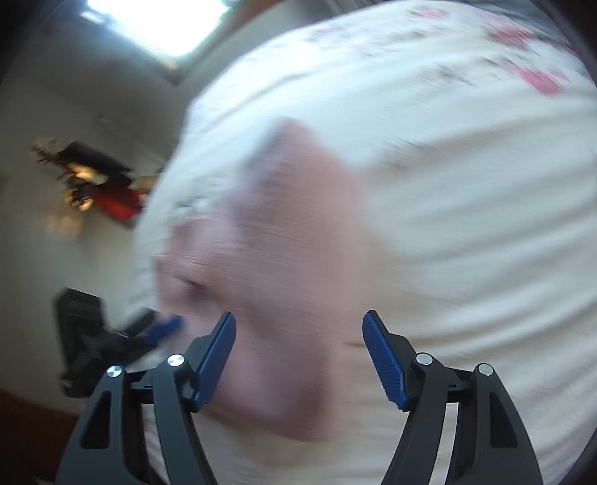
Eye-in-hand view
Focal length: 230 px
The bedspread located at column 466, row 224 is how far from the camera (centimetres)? ~17.6 cm
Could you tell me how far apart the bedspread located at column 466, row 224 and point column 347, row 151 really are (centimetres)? ~16.8 cm
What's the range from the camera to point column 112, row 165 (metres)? ~1.279 m
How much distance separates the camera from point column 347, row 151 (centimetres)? ~26.6 cm
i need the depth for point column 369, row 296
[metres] ~0.204 m
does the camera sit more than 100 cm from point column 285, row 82 No
